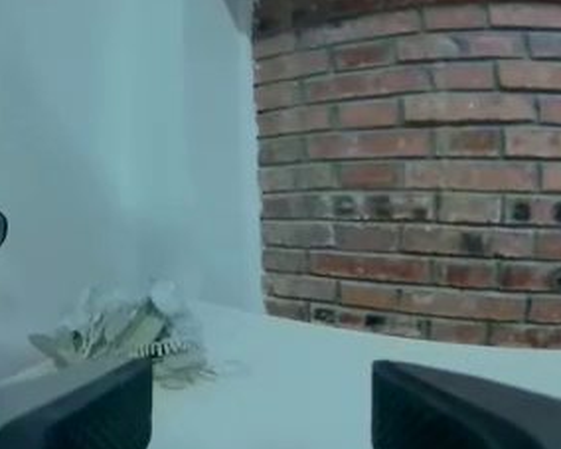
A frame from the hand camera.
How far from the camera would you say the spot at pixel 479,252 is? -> Around 486 mm.
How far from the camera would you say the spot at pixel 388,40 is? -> Around 494 mm.
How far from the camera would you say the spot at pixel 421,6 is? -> Around 457 mm.
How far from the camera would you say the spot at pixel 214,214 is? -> Around 537 mm.
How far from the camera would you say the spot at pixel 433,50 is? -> Around 466 mm.
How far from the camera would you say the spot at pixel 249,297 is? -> Around 653 mm.
